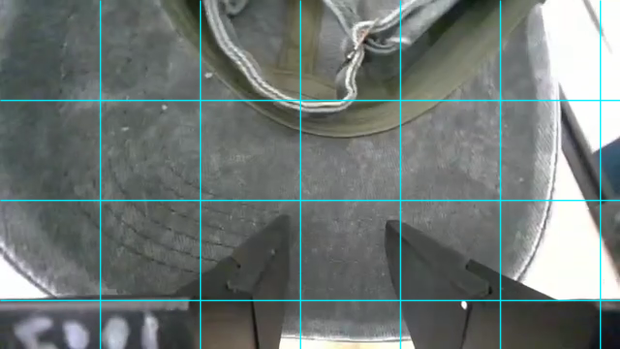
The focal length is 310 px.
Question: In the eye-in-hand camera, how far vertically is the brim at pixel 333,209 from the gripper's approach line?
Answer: You need 5 millimetres up.

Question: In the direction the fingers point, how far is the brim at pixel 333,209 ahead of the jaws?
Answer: Still 8 millimetres.

